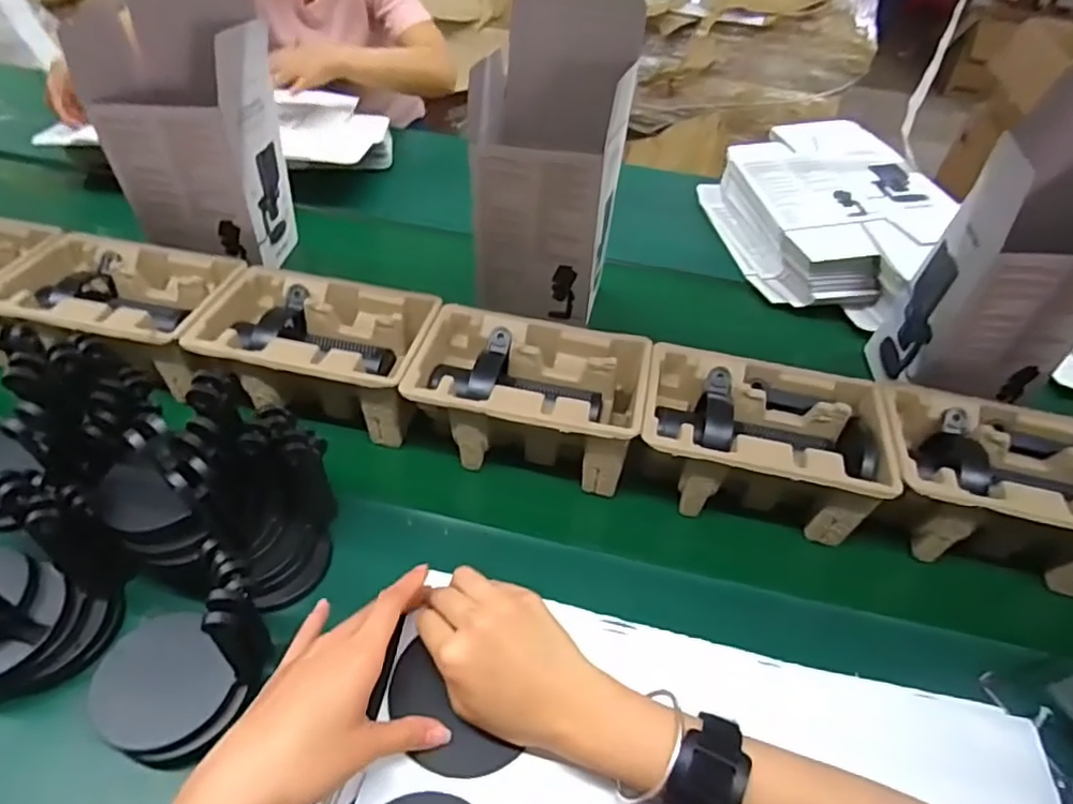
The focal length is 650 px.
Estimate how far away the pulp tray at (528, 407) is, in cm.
66.7
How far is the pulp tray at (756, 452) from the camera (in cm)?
64.4
